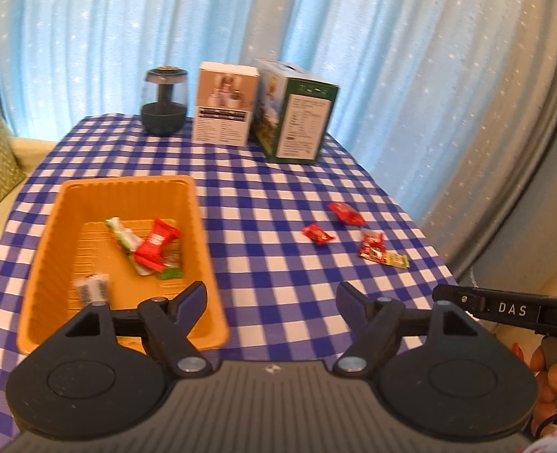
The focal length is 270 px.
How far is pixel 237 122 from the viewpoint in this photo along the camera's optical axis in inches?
23.83

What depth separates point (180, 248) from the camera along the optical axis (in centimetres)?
36.6

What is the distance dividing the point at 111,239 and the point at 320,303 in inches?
12.35

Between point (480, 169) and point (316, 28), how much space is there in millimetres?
920

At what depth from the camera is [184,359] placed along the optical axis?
62mm

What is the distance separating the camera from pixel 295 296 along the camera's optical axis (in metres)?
0.362

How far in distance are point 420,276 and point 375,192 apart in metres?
0.247

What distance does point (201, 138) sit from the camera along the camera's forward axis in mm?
613

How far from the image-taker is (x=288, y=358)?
0.291 metres

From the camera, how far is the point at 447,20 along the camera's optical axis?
0.586m

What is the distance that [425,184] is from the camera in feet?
3.507

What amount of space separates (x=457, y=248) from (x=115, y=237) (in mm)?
1434

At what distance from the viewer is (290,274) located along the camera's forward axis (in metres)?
0.389

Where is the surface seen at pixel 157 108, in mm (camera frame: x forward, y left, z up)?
(571, 290, 283)

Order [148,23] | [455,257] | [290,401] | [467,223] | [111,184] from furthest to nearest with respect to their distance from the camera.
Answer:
[455,257], [467,223], [148,23], [111,184], [290,401]

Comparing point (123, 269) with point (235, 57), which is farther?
point (235, 57)

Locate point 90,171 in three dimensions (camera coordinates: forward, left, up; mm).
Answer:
(441, 370, 107)

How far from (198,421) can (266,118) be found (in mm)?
623

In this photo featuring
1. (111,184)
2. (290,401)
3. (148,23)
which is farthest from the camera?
(148,23)

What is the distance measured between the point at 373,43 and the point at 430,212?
843mm

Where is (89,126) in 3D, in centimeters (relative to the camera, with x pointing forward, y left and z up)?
(58.6, 52.0, 27.4)

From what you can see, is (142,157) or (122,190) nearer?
(122,190)

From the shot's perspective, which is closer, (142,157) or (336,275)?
(336,275)
